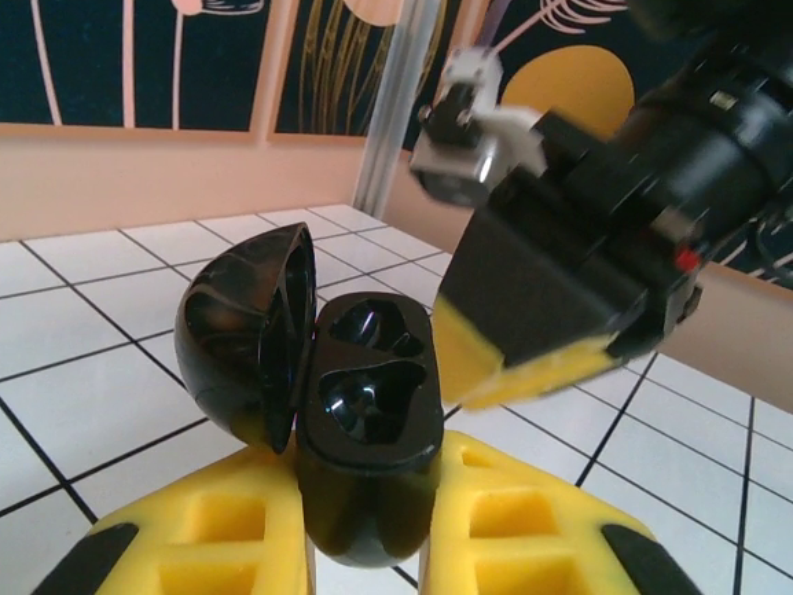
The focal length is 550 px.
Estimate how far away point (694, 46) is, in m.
0.63
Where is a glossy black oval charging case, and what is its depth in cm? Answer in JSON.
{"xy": [355, 371], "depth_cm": 8.0}
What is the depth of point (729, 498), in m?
0.41
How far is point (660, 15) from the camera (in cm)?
18.7
